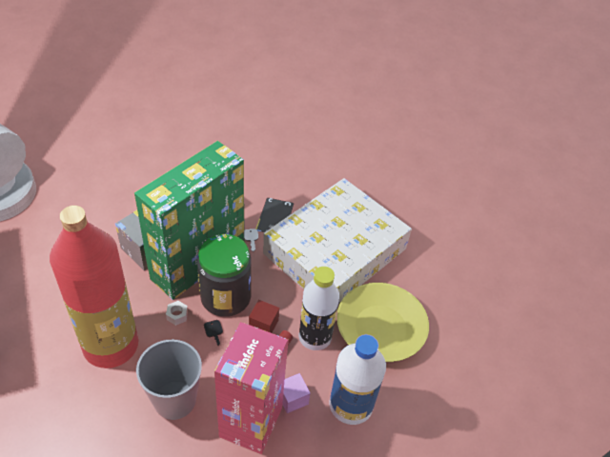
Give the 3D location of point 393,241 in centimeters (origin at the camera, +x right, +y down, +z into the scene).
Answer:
(15.2, 2.2, 117.9)

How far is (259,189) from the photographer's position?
1.317m

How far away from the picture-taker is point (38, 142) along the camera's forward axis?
4.467ft

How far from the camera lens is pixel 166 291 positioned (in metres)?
1.139

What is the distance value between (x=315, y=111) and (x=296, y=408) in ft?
2.269

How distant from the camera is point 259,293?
3.810 feet

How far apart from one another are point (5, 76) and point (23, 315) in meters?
0.642

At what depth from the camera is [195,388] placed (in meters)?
0.960

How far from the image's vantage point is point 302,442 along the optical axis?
0.997m

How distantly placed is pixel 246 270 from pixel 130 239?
221 mm

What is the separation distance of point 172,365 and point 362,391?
28.8cm

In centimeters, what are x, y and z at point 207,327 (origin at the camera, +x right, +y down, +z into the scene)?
(-15.9, 16.2, 110.7)

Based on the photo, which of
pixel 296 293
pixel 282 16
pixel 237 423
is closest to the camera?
pixel 237 423

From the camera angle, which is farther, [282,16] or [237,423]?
[282,16]

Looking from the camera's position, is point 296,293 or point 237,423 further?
point 296,293

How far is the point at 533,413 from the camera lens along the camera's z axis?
41.41 inches

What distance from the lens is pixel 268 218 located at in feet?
4.169
